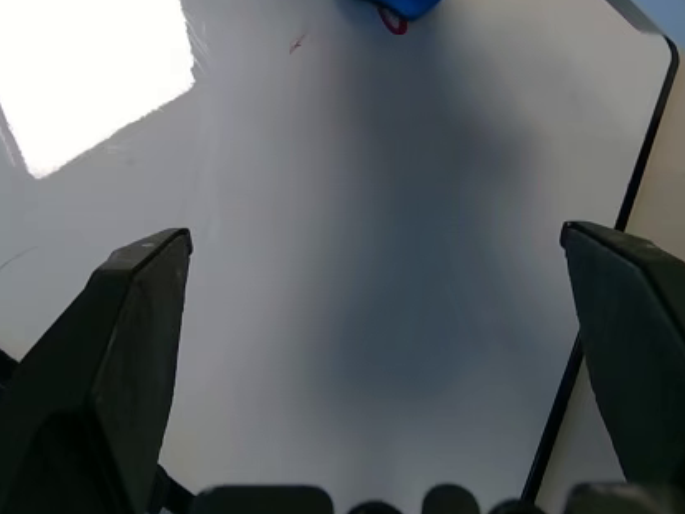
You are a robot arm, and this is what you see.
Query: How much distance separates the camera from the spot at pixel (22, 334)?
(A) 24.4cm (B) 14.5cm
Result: (B) 14.5cm
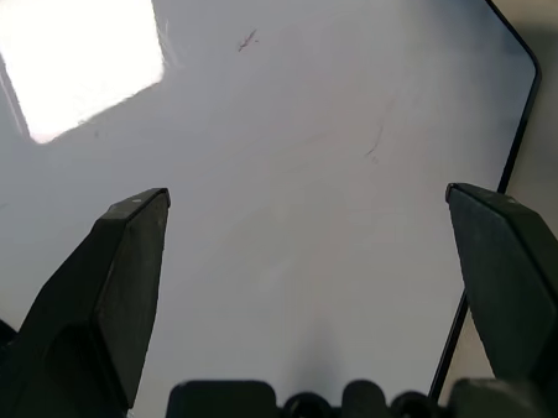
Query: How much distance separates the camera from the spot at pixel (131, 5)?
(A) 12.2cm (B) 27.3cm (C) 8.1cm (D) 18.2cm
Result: (D) 18.2cm
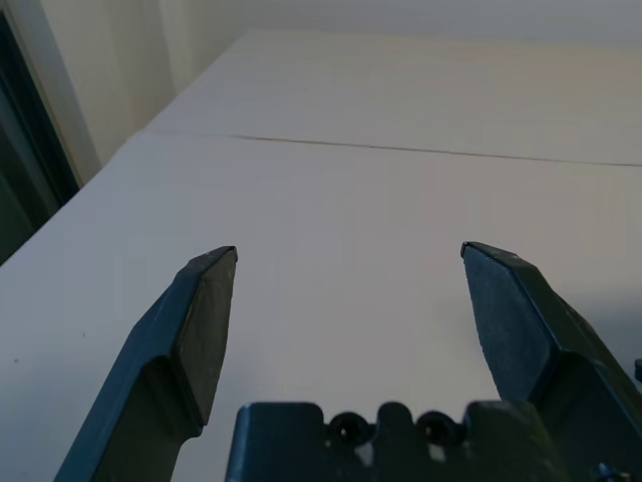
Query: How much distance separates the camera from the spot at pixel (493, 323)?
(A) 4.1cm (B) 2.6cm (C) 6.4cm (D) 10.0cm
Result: (D) 10.0cm
